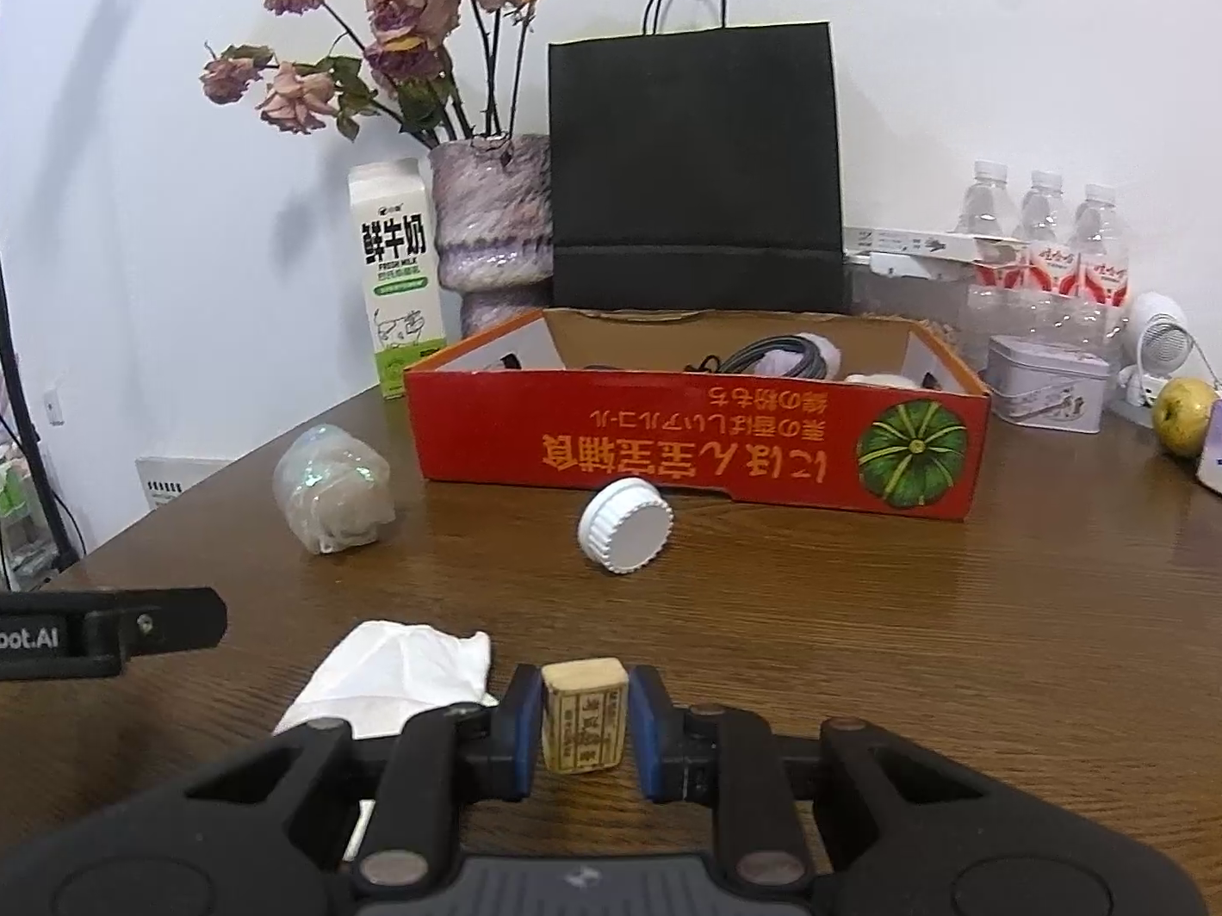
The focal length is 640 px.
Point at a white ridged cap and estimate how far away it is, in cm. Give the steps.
Location: (624, 527)
Edge pixels: (591, 559), (658, 492)
Apparent size = √((658 − 591)² + (559 − 492)²) = 95 px
True size ≈ 4.0 cm
Distance = focal length × true size / apparent size = 640 × 4.0 / 95 = 26.9 cm
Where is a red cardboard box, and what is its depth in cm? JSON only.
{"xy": [557, 395], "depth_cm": 33.7}
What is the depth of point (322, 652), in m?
0.245
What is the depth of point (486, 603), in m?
0.270
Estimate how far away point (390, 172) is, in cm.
52.8
